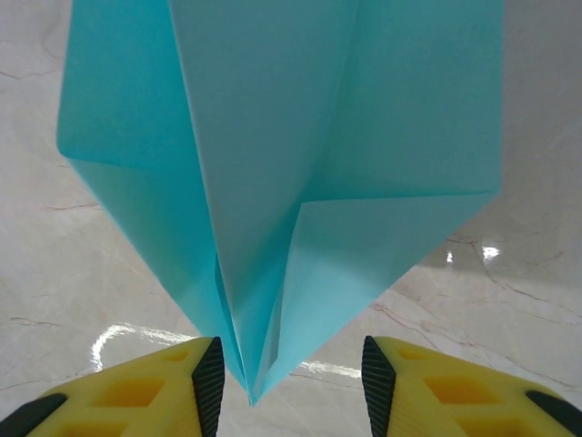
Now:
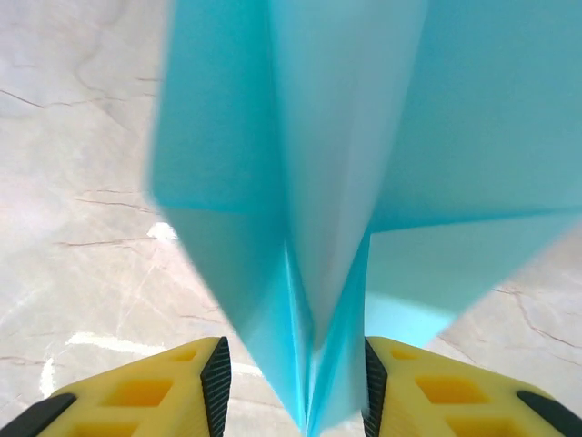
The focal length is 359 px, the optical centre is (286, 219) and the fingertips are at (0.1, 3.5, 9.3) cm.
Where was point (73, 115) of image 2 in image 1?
[45, 84]
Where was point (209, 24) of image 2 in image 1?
out of view
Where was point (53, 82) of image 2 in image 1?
[25, 54]
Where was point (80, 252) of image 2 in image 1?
[64, 216]
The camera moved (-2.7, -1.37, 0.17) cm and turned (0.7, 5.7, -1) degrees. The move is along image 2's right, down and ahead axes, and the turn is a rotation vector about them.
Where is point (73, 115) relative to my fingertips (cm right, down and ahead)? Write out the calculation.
Same point in image 1: (45, 84)
Lens distortion: small
With the camera's turn undone = (45, 84) rotated by (-0.7, -5.7, 1) degrees = (-7, 74)
Parallax in x = -7 - 73 = -80 px
Pixels from centre = -7 - 286 = -293 px
Depth = (focal length · move right - pixels from centre · move ahead) / parallax = (359 · (-2.7) - (-293) · 0.17) / (-80) = (-969.3 - (-49.81)) / (-80) = -919.49 / (-80) = 11.5 cm
Right of the camera = (x - centre x) · depth / focal length = (73 - 286) · 11.5 / 359 = -6.8 cm
Down from the camera = (y - centre y) · depth / focal length = (115 - 219) · 11.5 / 359 = -3.3 cm
From the fingertips = (right, down, depth) - fingertips = (-6.8, -3.3, 11.5) - (0.1, 3.5, 9.3) = (-6.9, -6.8, 2.2) cm
Between the fingers? no
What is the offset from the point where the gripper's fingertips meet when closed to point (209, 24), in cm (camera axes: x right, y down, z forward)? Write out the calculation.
Same point in image 1: out of view, so can't triangulate
Depth ≈ 9.7 cm
Right of the camera = (x - centre x) · depth / focal length = (209 - 286) · 9.7 / 359 = -2.1 cm
Down from the camera = (y - centre y) · depth / focal length = (24 - 219) · 9.7 / 359 = -5.3 cm
From the fingertips = (right, down, depth) - fingertips = (-2.1, -5.3, 9.7) - (0.1, 3.5, 9.3) = (-2.2, -8.8, 0.4) cm
Between the fingers? no
